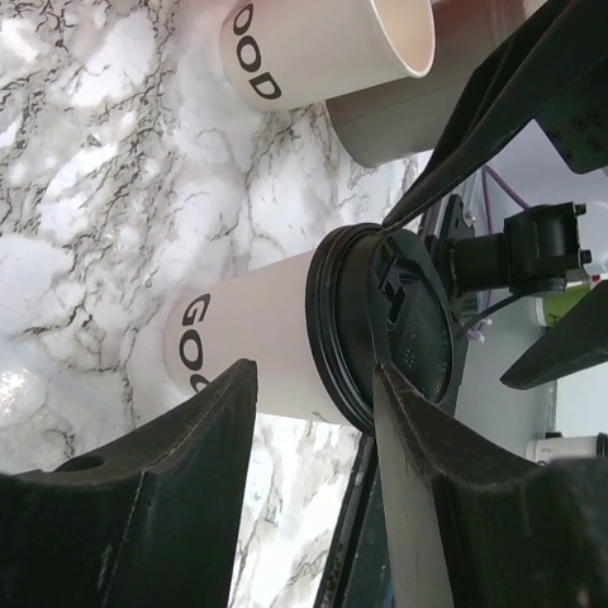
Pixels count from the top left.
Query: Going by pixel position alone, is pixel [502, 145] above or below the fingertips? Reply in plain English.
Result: Pixel [502, 145] appears above the fingertips in the shot.
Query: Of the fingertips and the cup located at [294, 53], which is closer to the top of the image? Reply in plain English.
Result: The cup located at [294, 53] is closer to the top edge than the fingertips.
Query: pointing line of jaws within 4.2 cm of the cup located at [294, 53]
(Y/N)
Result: Y.
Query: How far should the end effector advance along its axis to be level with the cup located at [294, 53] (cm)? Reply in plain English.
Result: The gripper's remaining advance to be level with the cup located at [294, 53] is 20.7 cm.
